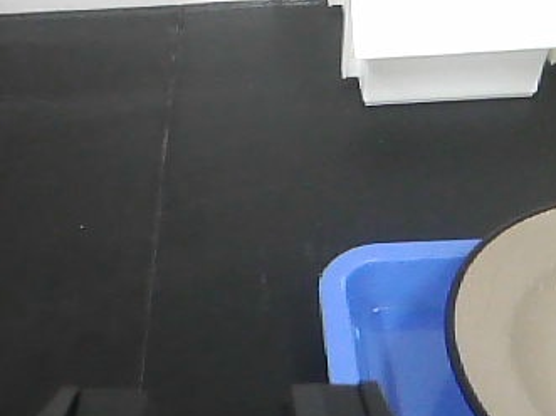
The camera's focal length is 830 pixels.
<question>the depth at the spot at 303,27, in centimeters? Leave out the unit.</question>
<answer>74.5</answer>
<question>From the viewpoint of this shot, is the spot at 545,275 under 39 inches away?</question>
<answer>yes</answer>
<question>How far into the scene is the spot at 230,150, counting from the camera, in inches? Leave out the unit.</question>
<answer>23.5</answer>
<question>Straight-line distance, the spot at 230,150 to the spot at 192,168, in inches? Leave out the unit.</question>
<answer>1.3</answer>
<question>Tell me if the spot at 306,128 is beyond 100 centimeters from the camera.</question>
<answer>no</answer>
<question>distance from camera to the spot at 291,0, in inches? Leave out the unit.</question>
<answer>31.1</answer>
